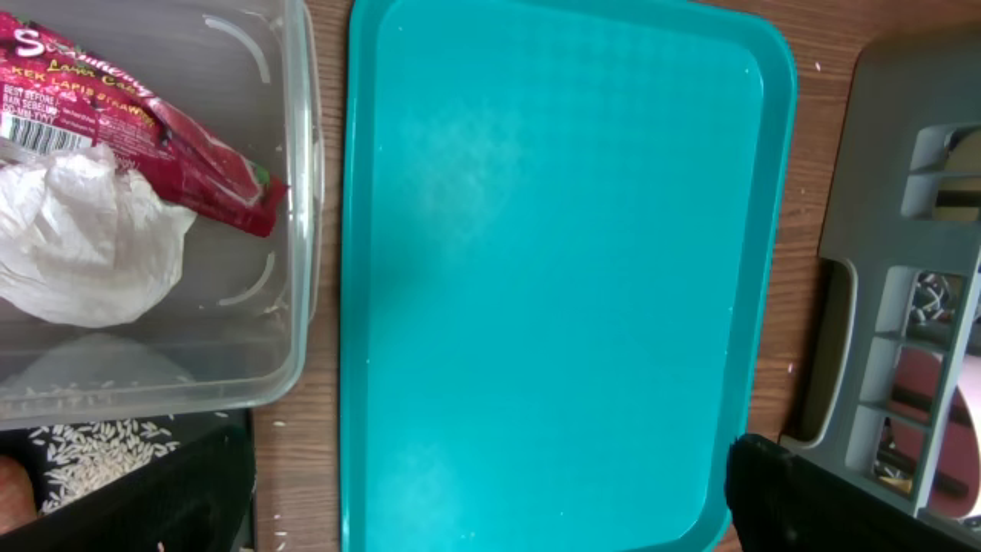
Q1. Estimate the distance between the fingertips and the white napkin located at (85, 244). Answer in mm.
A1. ~218 mm

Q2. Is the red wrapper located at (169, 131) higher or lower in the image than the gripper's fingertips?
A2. higher

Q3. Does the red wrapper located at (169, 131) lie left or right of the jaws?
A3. left

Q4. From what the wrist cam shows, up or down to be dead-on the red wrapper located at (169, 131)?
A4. up

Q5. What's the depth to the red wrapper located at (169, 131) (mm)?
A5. ~230 mm

